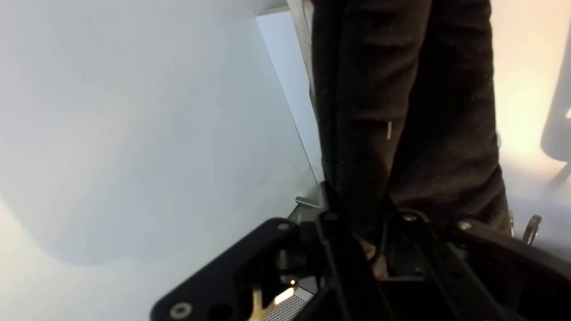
1. I wonder if the spot at pixel (273, 104) is further away from the camera than the kitchen mitt near (370, 89).
Yep.
2. Not the pixel distance, the real one: how far is the spot at pixel (68, 278) from the kitchen mitt near (370, 89), in cm? Reply in plain English.
My estimate is 27.5 cm.
3. what is distance of the cabinet underside near (290, 76) to the camera
(Unit: cm) Reply in plain English.
Approximately 37.1 cm.
4. is the spot at pixel (239, 171) closer than 20 cm to the camera
Nope.
5. Tell me the distance from the viewpoint to the spot at pixel (68, 278). (Unit: cm) Reply in plain English.
26.1 cm or so.
